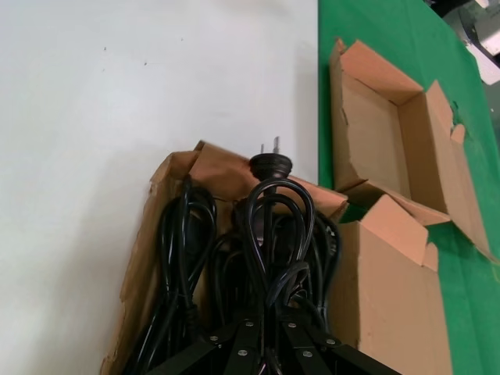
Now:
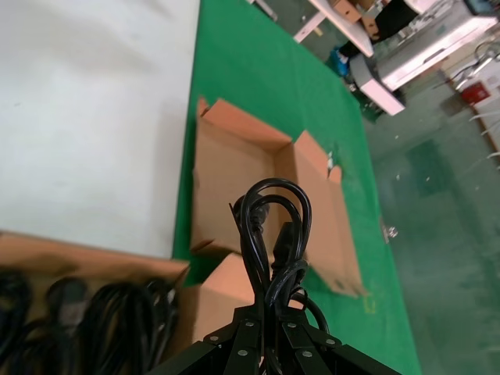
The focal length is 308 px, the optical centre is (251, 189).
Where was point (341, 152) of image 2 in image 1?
[460, 111]
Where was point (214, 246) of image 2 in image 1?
[367, 185]
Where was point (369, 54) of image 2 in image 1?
[482, 5]
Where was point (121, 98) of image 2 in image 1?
[262, 38]
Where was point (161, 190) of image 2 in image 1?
[303, 130]
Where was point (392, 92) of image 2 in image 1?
[493, 57]
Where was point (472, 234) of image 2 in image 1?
out of view
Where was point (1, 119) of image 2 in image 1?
[174, 51]
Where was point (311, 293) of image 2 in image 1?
[442, 252]
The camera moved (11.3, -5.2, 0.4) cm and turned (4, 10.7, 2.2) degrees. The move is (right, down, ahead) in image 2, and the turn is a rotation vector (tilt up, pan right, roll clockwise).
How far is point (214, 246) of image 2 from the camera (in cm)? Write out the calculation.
Match in image 1: (367, 185)
Lens distortion: small
With the camera's turn undone = (367, 185) rotated by (-4, -10.7, -2.2) degrees = (305, 203)
Shift in x = 305 - 214 = 91 px
Pixels from centre = 305 - 251 = 54 px
Depth = (focal length × move right - pixels from centre × move ahead) / shift = (308 × 11.3 - 54 × 0.4) / 91 = (3480.4 - 21.6) / 91 = 3458.8 / 91 = 38.0 cm
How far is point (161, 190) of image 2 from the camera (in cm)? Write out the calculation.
Match in image 1: (303, 130)
Lens distortion: small
With the camera's turn undone = (303, 130) rotated by (-4, -10.7, -2.2) degrees = (243, 152)
Shift in x = 243 - 161 = 82 px
Pixels from centre = 243 - 251 = -8 px
Depth = (focal length × move right - pixels from centre × move ahead) / shift = (308 × 11.3 - (-8) × 0.4) / 82 = (3480.4 - (-3.2)) / 82 = 3483.6 / 82 = 42.5 cm
